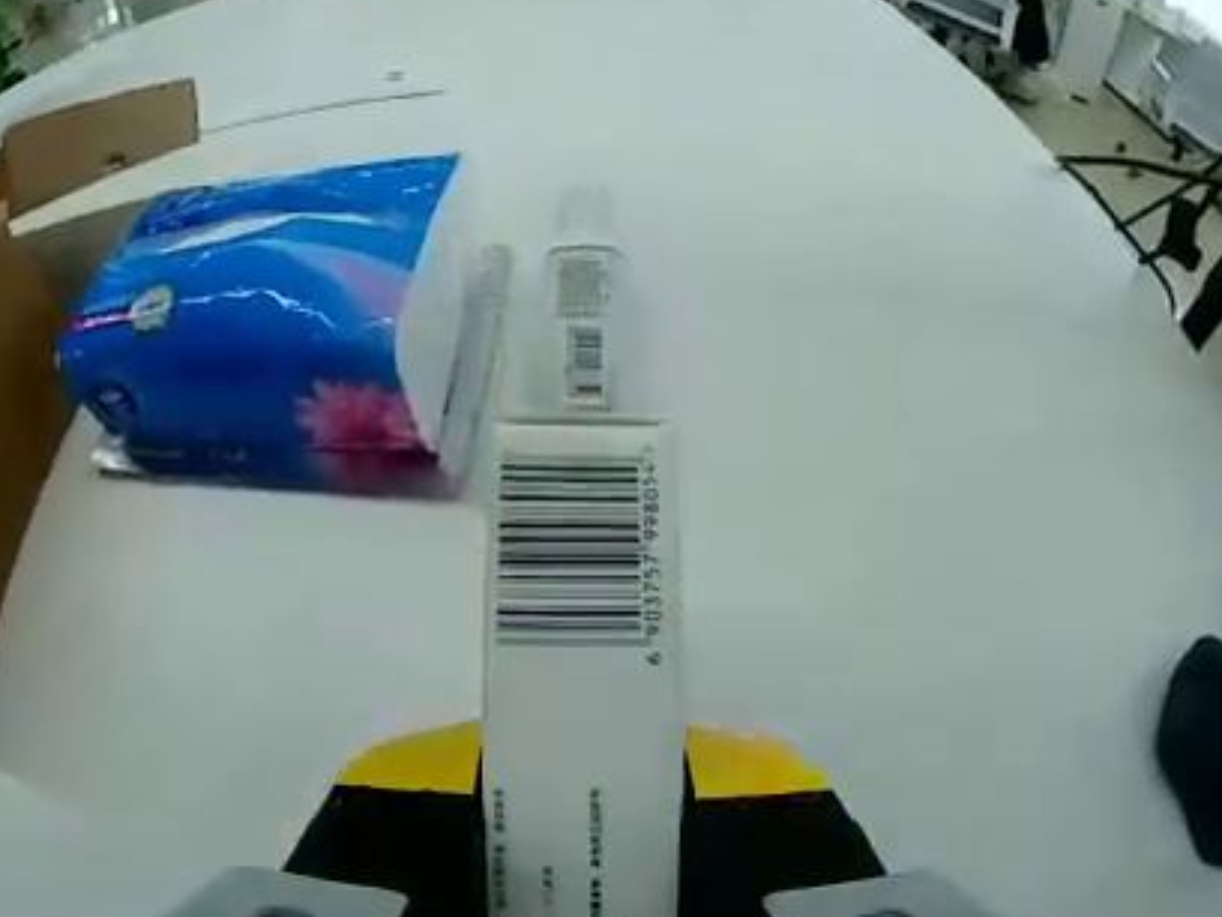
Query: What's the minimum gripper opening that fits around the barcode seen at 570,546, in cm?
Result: Maybe 2.1 centimetres.
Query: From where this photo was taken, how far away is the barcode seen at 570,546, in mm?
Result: About 88 millimetres from the camera.
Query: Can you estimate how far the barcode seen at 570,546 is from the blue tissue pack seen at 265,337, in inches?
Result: Straight line: 4.6 inches.
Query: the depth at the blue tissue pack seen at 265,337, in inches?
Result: 6.2 inches or so.
